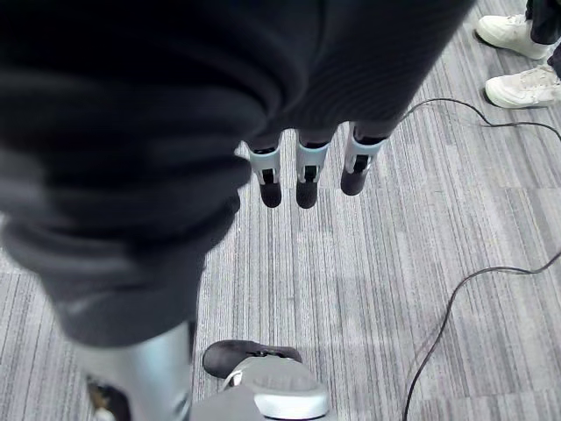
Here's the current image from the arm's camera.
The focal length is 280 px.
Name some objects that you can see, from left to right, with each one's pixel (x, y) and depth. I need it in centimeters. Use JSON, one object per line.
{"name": "white sneaker", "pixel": [513, 32], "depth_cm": 94.6}
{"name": "white sneaker", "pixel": [540, 86], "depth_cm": 85.7}

